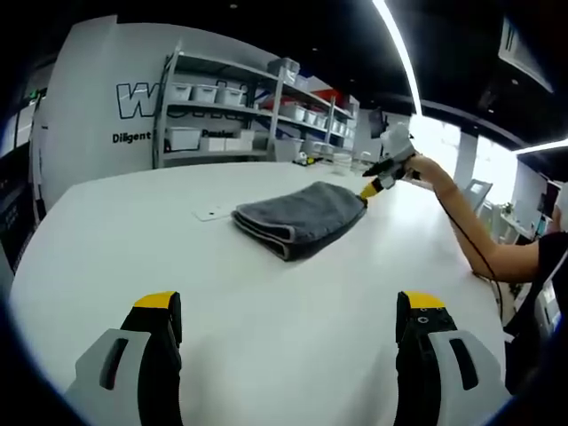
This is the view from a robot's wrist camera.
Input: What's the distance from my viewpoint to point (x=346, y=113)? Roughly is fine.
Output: 3.8 m
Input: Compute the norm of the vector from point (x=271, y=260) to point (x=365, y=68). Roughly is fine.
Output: 4.6 m
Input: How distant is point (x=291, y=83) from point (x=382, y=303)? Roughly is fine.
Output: 3.1 m
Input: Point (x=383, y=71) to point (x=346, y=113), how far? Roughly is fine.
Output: 1.4 m
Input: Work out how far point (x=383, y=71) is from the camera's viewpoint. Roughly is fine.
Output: 2.9 m
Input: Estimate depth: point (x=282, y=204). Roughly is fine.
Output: 0.4 m
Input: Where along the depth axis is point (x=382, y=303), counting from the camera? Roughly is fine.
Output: 0.2 m
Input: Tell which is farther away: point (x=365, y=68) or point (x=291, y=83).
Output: Point (x=365, y=68)
